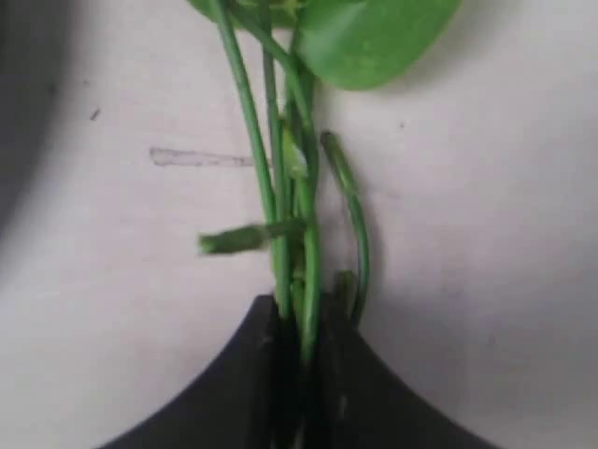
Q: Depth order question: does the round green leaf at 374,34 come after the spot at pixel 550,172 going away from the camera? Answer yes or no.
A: No
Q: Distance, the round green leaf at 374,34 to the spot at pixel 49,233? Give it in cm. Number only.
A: 8
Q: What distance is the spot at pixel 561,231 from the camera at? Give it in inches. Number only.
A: 5
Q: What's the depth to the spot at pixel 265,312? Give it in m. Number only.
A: 0.10
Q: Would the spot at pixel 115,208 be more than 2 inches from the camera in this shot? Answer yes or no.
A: Yes
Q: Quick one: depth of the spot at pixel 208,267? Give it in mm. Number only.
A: 110
